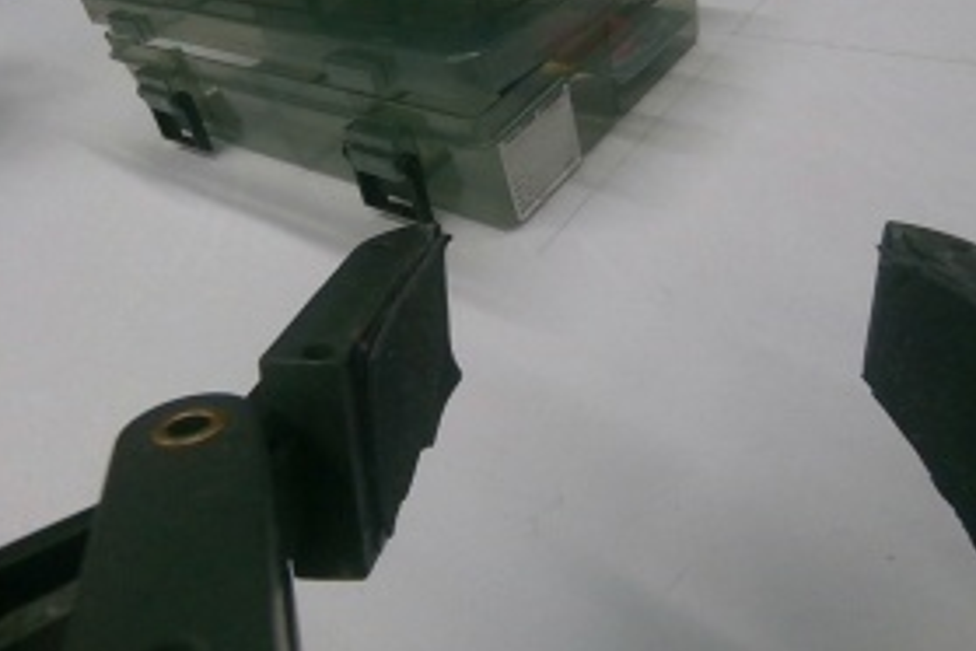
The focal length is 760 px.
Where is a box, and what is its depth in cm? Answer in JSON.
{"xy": [414, 43], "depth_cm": 20.1}
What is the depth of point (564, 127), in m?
0.233
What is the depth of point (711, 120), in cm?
25.7
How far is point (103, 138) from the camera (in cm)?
31.9
